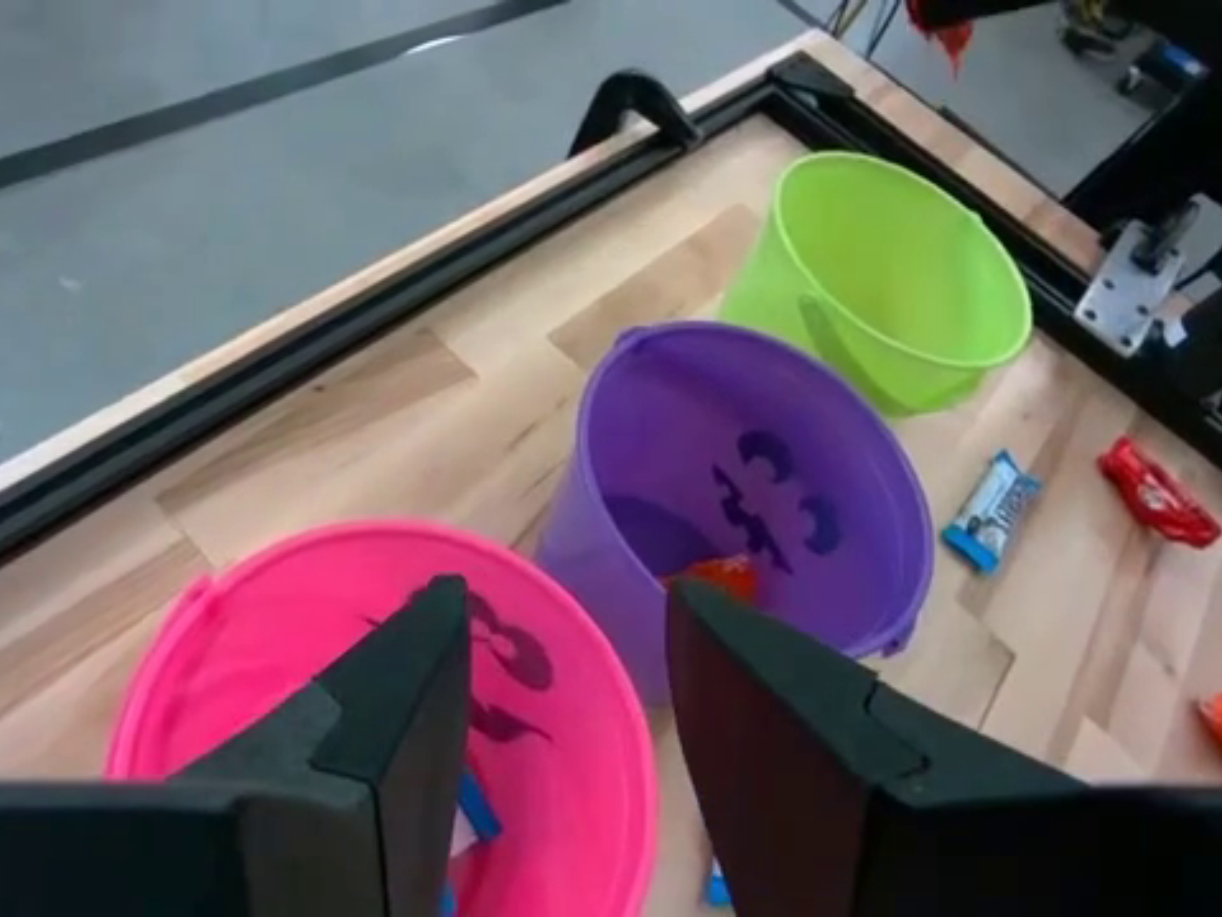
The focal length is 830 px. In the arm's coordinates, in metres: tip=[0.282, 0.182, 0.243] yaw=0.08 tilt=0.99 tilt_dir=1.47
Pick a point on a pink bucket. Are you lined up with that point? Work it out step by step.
Pink bucket: at (271, 620)
Spot straight below the gripper: (354, 888)
Offset right in the picture ≈ -0.043 m
Offset up in the picture ≈ 0.065 m
Picture right, in the arm's axes = (cos(yaw), sin(yaw)) = (cos(0.08), sin(0.08)) = (0.997, 0.080)
Picture up, in the arm's axes = (-sin(yaw), cos(yaw)) = (-0.080, 0.997)
Move = offset right * picture right + offset up * picture up = -0.043 * (0.997, 0.080) + 0.065 * (-0.080, 0.997) = (-0.048, 0.061) m
Goal = tip + move = (0.282, 0.182) + (-0.048, 0.061) = (0.234, 0.243) m
Distance to move = sqrt((-0.048)^2 + 0.061^2) = 0.078 m
Lined up (within 0.02 m)? 0.078 >= 0.02, so no
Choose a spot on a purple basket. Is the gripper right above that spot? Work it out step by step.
Purple basket: at (739, 459)
Spot straight below the gripper: (354, 888)
Offset right in the picture ≈ 0.158 m
Offset up in the picture ≈ 0.180 m
Picture right, in the arm's axes = (cos(yaw), sin(yaw)) = (cos(0.08), sin(0.08)) = (0.997, 0.080)
Picture up, in the arm's axes = (-sin(yaw), cos(yaw)) = (-0.080, 0.997)
Move = offset right * picture right + offset up * picture up = 0.158 * (0.997, 0.080) + 0.180 * (-0.080, 0.997) = (0.143, 0.192) m
Goal = tip + move = (0.282, 0.182) + (0.143, 0.192) = (0.425, 0.374) m
Distance to move = sqrt(0.143^2 + 0.192^2) = 0.239 m
Lined up (within 0.02 m)? 0.239 >= 0.02, so no
